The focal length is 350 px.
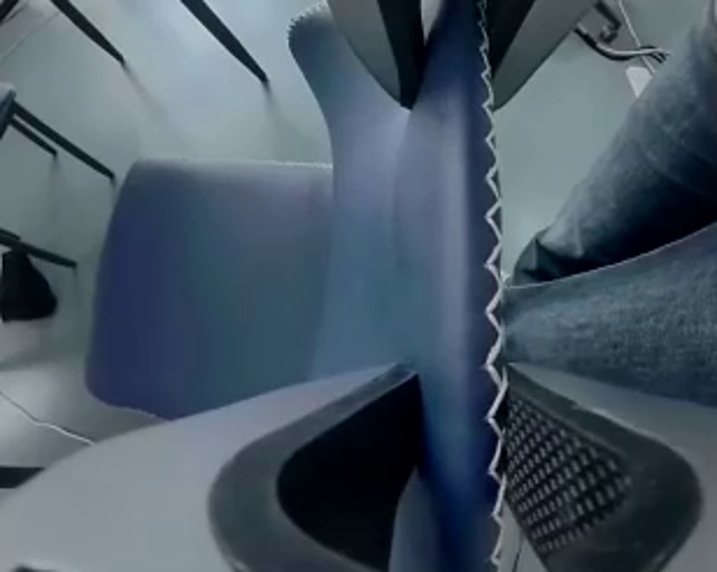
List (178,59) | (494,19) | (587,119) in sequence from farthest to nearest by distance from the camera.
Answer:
1. (178,59)
2. (587,119)
3. (494,19)

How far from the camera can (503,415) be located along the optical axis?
3.51 inches

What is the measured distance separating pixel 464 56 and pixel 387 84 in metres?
0.032

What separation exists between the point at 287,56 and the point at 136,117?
592 mm

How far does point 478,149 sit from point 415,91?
0.038 meters

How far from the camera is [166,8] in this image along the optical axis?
1.173 m

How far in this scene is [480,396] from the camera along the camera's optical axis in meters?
0.090

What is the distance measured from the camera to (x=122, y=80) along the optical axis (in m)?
1.150

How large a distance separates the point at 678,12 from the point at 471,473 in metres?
2.060

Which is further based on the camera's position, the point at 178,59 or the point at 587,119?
the point at 178,59

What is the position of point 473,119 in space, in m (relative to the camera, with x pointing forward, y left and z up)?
(0.100, -0.036, 0.053)

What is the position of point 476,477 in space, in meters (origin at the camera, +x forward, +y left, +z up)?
(0.088, -0.028, -0.052)

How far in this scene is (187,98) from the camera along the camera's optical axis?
1.092 meters

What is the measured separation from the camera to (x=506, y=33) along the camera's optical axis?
0.085 m

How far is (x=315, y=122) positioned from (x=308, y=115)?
1.42 inches

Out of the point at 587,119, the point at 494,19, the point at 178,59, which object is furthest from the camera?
the point at 178,59

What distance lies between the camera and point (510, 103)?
3.085 ft

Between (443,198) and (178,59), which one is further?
(178,59)

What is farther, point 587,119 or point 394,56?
point 587,119

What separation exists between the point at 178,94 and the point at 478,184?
1367 mm

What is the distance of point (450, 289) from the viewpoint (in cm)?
9.9

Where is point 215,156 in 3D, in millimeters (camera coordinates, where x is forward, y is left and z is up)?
(1046, 459, 379)

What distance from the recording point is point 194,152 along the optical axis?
106.0cm
